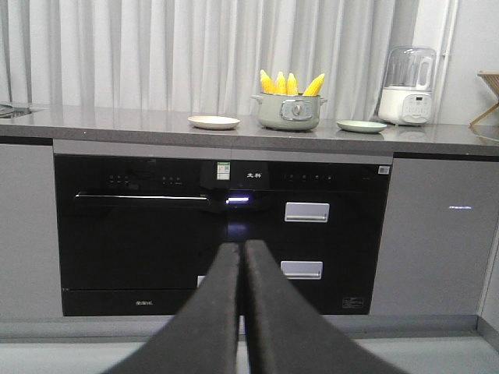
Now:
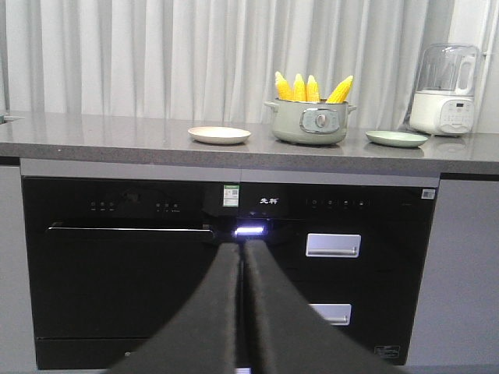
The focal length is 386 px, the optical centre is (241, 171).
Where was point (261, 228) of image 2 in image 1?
[248, 198]
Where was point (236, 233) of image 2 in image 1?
[227, 202]
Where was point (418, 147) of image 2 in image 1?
[379, 133]
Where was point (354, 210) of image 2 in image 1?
[323, 183]
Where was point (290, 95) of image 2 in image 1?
[273, 89]
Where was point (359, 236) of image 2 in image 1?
[328, 204]
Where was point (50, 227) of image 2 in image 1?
[77, 195]
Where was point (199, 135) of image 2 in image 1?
[197, 122]
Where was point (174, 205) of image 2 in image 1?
[177, 178]
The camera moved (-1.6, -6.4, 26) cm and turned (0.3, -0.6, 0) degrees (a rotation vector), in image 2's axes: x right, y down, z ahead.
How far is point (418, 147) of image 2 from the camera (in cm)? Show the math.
Same point in image 1: (379, 133)
Lens distortion: small
Without the rotation = (379, 133) rotated by (-0.3, 0.6, 0) degrees = (384, 135)
Shift in x = 384 − 418 = -34 px
Pixels from centre = 384 − 241 = 143 px
Depth = (focal length × move right − pixels from centre × move ahead) / shift = (386 × (-1.6) − 143 × 26) / (-34) = (-617.6 − 3718) / (-34) = -4335.6 / (-34) = 127.5 cm
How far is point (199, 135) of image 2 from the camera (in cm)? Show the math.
Same point in image 1: (197, 122)
Lens distortion: small
Without the rotation = (197, 122) rotated by (-0.3, 0.6, 0) degrees = (201, 124)
Shift in y = 124 − 135 = -11 px
Pixels from centre = 124 − 171 = -47 px
Depth = (focal length × move down − pixels from centre × move ahead) / shift = (386 × (-6.4) − (-47) × 26) / (-11) = (-2470.4 − (-1222)) / (-11) = -1248.4 / (-11) = 113.5 cm
